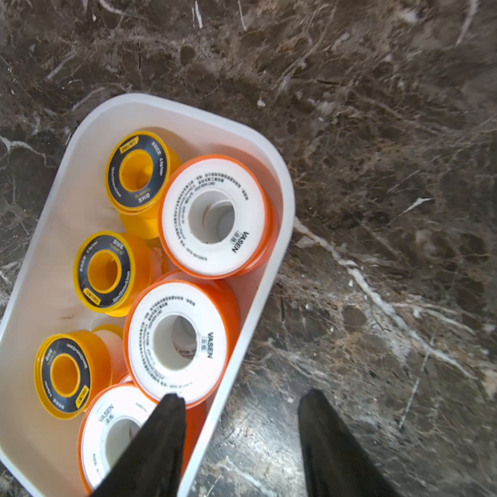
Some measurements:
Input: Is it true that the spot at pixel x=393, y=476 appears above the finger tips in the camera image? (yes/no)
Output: no
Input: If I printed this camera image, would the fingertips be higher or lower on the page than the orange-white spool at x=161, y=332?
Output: lower
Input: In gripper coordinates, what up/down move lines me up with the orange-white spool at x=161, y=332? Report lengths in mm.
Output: down 41 mm
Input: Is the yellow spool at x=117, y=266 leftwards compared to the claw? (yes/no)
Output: yes
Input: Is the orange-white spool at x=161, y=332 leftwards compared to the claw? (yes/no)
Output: yes
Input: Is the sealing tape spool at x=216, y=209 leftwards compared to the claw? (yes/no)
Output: yes
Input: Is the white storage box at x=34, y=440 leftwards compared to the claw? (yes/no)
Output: yes
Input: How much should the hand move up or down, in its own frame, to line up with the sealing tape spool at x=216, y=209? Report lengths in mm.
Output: up 28 mm
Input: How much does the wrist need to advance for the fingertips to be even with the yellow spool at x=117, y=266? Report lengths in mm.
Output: 108 mm
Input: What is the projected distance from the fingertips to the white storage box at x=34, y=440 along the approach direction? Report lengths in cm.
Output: 5.2 cm
